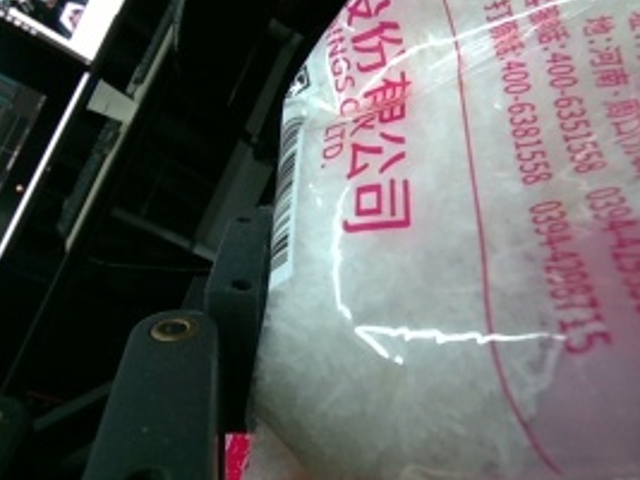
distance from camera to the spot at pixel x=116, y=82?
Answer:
1.46 metres
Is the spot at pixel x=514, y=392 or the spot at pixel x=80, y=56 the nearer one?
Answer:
The spot at pixel x=514, y=392
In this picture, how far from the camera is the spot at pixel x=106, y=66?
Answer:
1.46 metres
